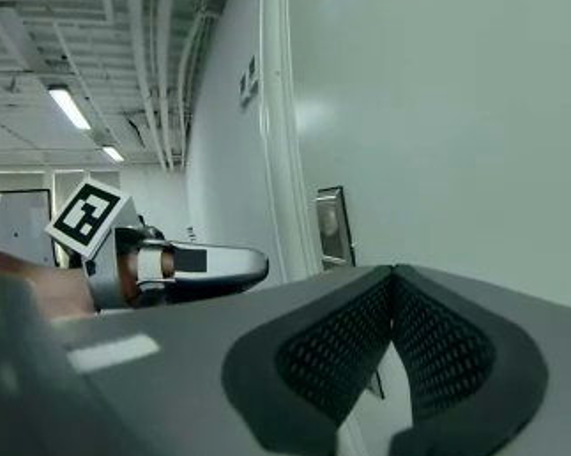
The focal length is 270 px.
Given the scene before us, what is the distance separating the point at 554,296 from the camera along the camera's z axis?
13.1 cm

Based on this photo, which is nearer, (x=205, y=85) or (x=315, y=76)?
(x=315, y=76)

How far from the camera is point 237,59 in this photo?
842mm

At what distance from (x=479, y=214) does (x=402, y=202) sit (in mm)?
92

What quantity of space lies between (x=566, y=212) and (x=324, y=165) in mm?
324

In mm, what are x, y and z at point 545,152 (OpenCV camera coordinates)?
(162, -37, 112)

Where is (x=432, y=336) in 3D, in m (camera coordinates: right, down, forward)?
(0.047, 0.041, 0.086)

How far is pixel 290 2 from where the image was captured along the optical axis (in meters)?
0.42

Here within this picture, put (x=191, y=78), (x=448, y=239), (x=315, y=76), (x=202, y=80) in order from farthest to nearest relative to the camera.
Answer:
(x=191, y=78) → (x=202, y=80) → (x=315, y=76) → (x=448, y=239)

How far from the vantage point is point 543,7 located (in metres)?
0.07

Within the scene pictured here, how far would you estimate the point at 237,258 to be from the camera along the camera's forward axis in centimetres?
24.1

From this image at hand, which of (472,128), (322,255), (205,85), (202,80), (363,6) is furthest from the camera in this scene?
(202,80)

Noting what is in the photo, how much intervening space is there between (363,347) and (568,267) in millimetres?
150

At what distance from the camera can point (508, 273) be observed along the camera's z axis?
16.4cm

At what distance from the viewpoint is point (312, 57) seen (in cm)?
37.6

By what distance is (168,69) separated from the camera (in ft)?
6.27

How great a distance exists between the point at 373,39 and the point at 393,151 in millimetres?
135

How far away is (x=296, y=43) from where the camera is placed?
0.42m

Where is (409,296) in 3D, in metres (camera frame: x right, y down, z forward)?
(0.043, 0.027, 0.095)

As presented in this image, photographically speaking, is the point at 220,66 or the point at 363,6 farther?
the point at 220,66

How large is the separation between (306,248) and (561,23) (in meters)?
0.48

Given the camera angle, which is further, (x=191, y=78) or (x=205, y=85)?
(x=191, y=78)

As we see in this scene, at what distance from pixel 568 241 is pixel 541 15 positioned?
15.9 centimetres
